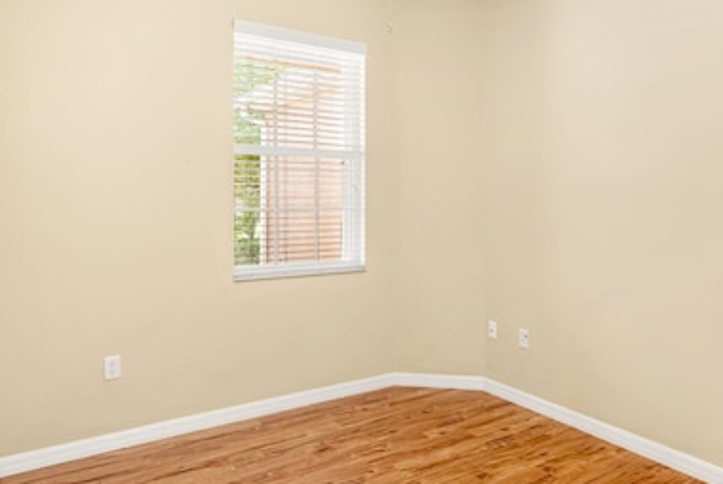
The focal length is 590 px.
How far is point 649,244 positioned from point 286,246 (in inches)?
82.4

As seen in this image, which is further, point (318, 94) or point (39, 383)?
point (318, 94)

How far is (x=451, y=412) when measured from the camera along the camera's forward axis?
11.5 feet

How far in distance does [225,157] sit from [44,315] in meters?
1.15

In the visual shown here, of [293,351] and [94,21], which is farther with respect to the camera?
[293,351]

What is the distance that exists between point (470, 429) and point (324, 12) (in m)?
2.62

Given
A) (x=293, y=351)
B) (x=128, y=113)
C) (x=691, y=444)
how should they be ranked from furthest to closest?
(x=293, y=351), (x=128, y=113), (x=691, y=444)

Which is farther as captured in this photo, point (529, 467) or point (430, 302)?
point (430, 302)

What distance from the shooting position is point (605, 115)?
293cm

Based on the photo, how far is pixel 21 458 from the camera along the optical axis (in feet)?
9.79

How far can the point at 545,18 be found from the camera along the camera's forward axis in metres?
3.25

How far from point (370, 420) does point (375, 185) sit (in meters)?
1.45

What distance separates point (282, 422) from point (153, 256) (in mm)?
1158

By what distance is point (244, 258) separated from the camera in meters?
3.55

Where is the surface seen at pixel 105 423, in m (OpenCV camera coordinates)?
(-1.24, 0.89, 3.17)

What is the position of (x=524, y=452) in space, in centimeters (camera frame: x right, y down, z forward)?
(83, 105, 293)

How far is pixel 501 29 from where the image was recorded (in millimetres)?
3573

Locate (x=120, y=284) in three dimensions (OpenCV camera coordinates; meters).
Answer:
(-1.19, 0.20, 3.15)

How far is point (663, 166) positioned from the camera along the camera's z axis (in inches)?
104

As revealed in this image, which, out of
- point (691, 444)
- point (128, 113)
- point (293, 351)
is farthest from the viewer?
point (293, 351)

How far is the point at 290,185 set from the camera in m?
3.67

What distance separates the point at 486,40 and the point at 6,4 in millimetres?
2581

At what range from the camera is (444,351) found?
394cm
